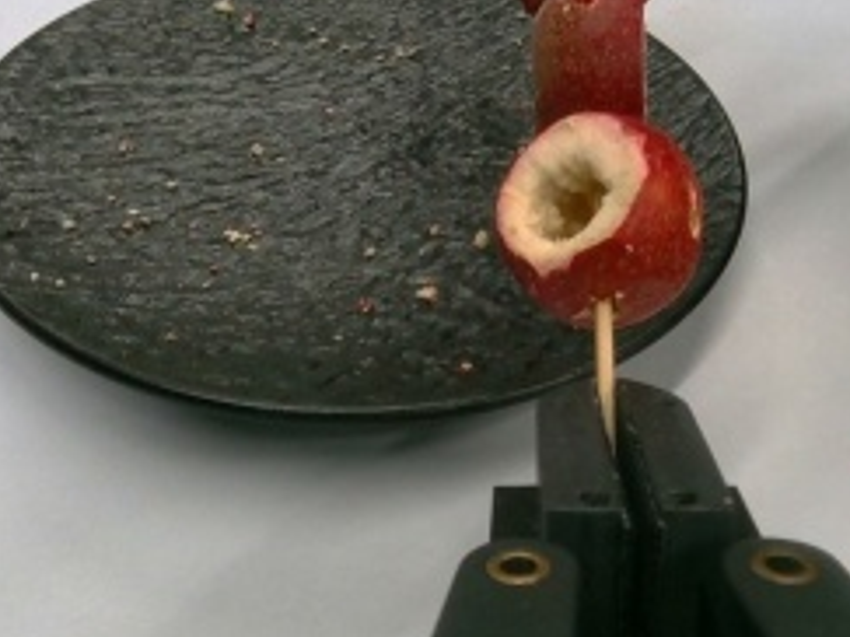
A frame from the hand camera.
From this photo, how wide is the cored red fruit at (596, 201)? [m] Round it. 0.03
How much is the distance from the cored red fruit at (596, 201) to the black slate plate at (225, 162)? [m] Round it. 0.16
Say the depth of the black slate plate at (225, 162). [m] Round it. 0.21
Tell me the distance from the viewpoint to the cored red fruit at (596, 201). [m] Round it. 0.09
